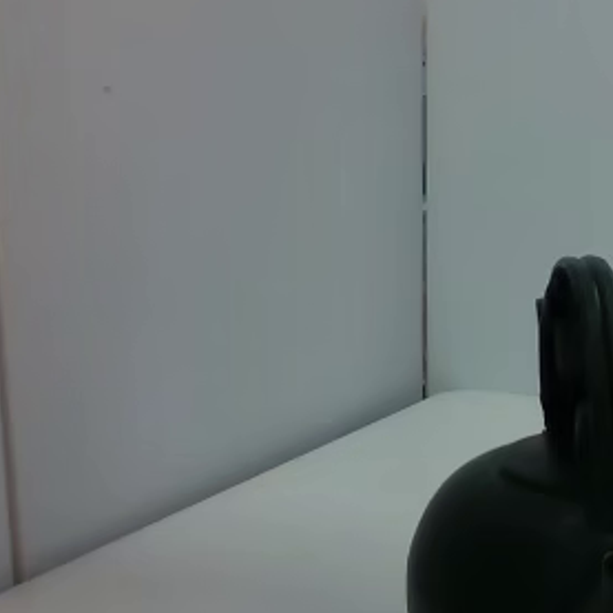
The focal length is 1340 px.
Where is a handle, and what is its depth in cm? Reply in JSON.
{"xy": [583, 357], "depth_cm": 41.7}
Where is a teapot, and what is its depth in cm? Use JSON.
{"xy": [607, 598], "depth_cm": 40.2}
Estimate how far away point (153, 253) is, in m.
0.66
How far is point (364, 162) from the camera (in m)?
0.83
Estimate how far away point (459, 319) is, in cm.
93.0
